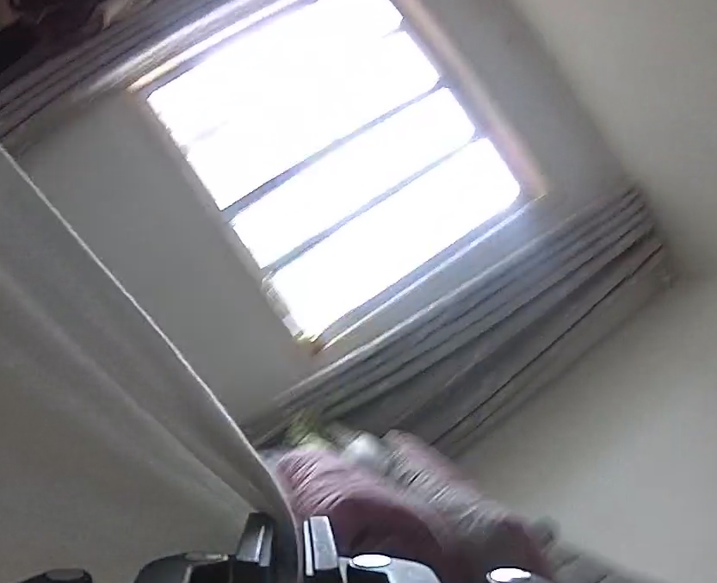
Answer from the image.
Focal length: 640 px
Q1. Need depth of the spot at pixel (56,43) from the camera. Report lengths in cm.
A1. Roughly 222.2 cm.

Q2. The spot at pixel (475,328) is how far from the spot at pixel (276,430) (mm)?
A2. Roughly 898 mm.

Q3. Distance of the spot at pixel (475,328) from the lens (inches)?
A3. Roughly 101.1 in.

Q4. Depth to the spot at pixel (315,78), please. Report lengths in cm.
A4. Roughly 279.9 cm.

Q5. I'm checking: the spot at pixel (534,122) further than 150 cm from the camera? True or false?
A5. True.

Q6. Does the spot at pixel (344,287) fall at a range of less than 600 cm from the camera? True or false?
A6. True.

